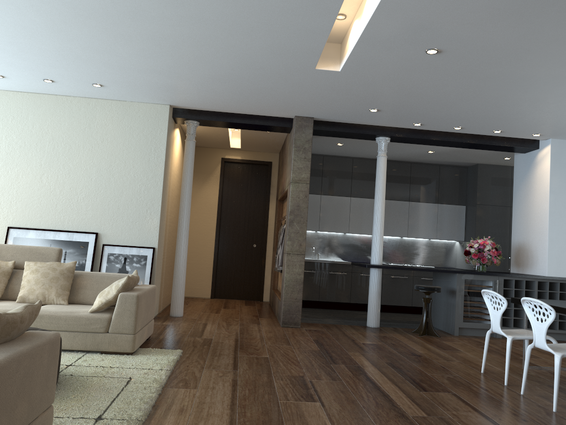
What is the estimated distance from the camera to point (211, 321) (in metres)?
6.93

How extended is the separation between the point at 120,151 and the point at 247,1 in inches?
145

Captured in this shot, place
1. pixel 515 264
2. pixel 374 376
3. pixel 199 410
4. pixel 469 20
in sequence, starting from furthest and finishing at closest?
pixel 515 264 → pixel 374 376 → pixel 469 20 → pixel 199 410

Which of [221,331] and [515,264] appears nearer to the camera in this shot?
[221,331]

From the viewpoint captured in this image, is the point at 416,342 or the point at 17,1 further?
the point at 416,342

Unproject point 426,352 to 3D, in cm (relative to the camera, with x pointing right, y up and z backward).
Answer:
(168, -163, -572)

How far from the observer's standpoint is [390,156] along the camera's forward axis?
9.56 m

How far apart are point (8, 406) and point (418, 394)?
3.01 metres

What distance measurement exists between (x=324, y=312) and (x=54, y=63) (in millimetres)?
5766

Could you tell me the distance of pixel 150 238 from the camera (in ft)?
22.2

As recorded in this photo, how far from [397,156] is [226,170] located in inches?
133

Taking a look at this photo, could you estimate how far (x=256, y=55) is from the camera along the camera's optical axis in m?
4.89

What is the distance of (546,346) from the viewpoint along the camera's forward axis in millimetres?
3891

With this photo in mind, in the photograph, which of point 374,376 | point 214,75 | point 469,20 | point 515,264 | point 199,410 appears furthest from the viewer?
point 515,264

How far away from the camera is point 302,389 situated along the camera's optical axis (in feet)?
12.7

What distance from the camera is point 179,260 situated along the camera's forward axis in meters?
7.18

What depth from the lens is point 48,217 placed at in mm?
6666

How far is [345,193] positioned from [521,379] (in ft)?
18.2

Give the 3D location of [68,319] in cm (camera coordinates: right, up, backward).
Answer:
(-196, -97, -448)

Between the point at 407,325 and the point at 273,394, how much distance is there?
15.2 ft

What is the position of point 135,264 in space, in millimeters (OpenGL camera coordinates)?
(-2011, -710, -6667)

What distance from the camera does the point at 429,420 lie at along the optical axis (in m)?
3.35

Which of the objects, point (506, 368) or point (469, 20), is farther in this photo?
point (506, 368)
